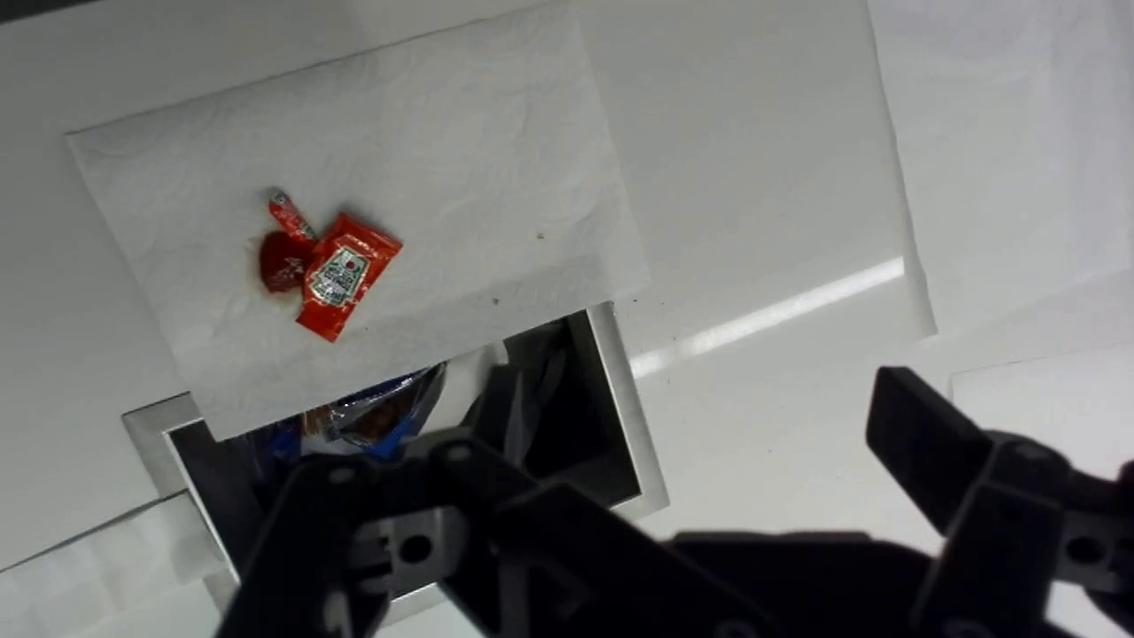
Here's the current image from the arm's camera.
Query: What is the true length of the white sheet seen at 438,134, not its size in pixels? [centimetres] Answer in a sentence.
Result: The span of the white sheet seen at 438,134 along its longest direction is 27.6 cm.
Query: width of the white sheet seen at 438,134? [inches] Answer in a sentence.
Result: The white sheet seen at 438,134 has a width of 7.0 in.
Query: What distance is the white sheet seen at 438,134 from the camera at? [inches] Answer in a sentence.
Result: Looking through the camera, the white sheet seen at 438,134 is about 14.7 in away.
